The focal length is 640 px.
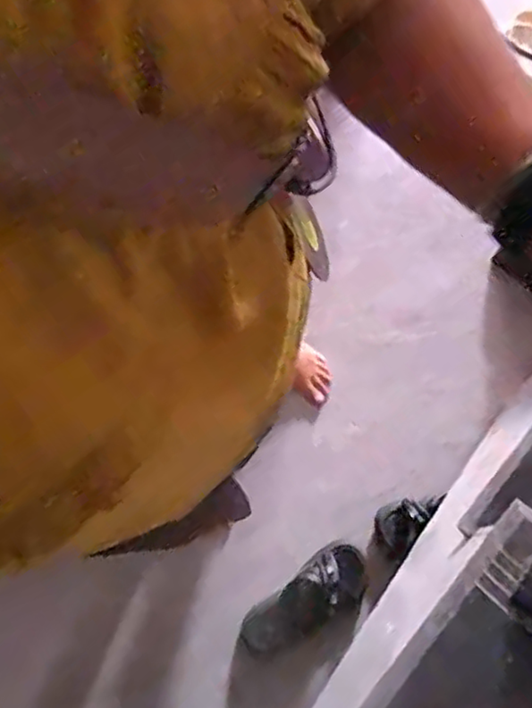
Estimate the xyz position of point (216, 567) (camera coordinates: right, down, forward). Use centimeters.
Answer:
(-8.0, 35.1, 111.9)

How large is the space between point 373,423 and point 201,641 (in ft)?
1.453

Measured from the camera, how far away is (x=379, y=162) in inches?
46.25

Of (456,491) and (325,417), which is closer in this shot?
(456,491)

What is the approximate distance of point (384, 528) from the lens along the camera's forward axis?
109.4cm

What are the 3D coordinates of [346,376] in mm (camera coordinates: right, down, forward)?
(151, 41, 1204)

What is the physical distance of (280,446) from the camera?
119.9cm

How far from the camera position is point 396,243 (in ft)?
3.845

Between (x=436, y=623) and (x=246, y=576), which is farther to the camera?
(x=246, y=576)

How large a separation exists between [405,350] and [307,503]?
32.4cm

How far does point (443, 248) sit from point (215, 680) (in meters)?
0.786

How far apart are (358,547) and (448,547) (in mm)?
149

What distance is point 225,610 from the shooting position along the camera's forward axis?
108.5 centimetres

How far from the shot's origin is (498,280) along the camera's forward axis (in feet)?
3.524

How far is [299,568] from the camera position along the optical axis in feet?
3.635

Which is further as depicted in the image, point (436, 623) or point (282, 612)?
point (282, 612)

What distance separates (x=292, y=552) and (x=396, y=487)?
0.206 meters

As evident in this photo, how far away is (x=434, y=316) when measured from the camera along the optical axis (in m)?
1.143

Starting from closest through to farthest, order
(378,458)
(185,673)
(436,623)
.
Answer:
(436,623)
(185,673)
(378,458)

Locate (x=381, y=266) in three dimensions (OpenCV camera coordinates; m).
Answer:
(0.218, -0.166, 1.190)

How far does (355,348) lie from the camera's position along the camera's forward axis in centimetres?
120.8

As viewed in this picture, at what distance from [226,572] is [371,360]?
1.447 feet

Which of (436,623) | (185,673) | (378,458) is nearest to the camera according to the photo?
(436,623)
